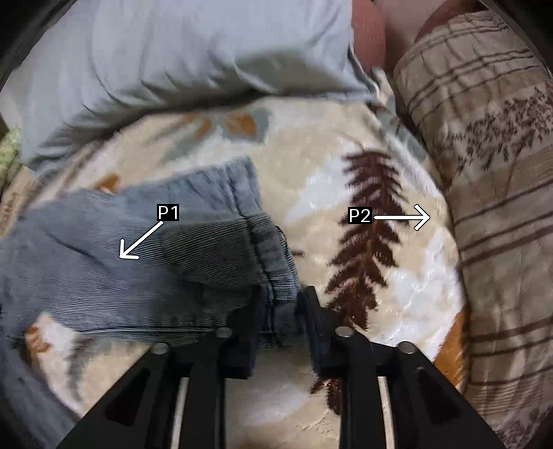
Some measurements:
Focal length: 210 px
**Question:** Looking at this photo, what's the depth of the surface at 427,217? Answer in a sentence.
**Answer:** In camera coordinates, the surface at 427,217 has a depth of 159 mm.

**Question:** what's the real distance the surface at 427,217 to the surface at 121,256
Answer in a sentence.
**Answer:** The 3D distance between the surface at 427,217 and the surface at 121,256 comes to 253 mm.

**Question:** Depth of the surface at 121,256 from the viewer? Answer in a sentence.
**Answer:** The surface at 121,256 appears at a camera distance of 124 mm.

